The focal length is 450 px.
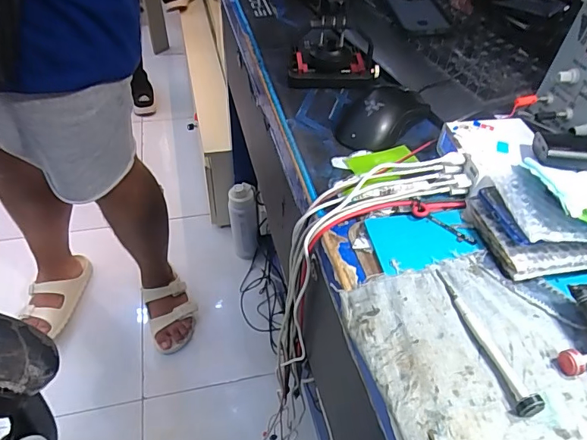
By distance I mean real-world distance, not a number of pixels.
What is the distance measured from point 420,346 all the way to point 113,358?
1.42 meters

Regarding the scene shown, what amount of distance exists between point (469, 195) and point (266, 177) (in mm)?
789

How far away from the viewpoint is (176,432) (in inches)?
42.22

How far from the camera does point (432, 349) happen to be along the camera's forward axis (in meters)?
0.33

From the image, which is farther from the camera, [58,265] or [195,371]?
[58,265]

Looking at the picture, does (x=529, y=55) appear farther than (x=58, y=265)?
No

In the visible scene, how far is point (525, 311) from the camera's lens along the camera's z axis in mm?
354

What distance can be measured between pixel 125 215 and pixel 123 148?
21.8 centimetres

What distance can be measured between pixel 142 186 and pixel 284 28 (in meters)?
0.43

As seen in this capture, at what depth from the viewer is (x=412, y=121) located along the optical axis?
533mm

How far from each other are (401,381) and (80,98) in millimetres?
588

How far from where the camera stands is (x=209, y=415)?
110.0cm

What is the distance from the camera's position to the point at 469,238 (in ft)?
1.34

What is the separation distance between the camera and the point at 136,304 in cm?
147.7

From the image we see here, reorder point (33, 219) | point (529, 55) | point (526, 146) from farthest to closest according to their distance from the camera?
point (33, 219)
point (529, 55)
point (526, 146)

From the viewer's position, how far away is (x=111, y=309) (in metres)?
1.48

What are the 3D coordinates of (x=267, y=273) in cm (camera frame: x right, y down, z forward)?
(-7.6, 15.4, 130.0)

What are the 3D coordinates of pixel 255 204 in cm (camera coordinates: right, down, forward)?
(-10.6, -4.3, 127.2)

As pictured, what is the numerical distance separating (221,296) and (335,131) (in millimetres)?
992

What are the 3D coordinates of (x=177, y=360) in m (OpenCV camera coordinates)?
(-0.310, 0.375, 1.195)

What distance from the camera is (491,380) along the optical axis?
0.31 m

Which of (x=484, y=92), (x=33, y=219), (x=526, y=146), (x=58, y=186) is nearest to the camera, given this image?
(x=526, y=146)
